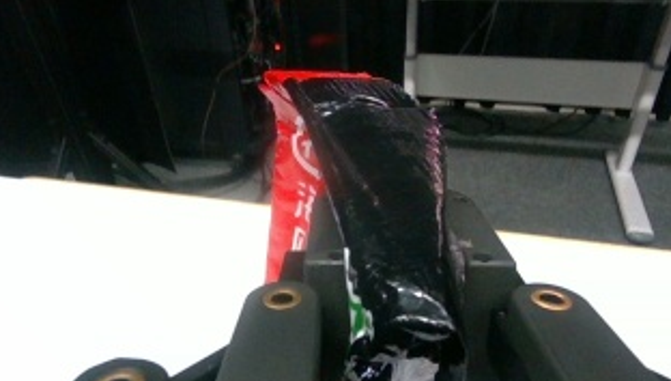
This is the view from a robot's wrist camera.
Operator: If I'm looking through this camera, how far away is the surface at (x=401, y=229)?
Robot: Around 8.3 cm.
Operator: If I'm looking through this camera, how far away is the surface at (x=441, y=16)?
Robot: Around 173.2 cm.
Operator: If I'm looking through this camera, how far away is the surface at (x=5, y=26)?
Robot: Around 130.6 cm.
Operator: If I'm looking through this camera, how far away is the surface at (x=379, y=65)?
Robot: Around 221.2 cm.
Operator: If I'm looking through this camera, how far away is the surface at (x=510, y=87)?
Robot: Around 168.7 cm.
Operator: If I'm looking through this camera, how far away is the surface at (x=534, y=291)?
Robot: Around 7.3 cm.
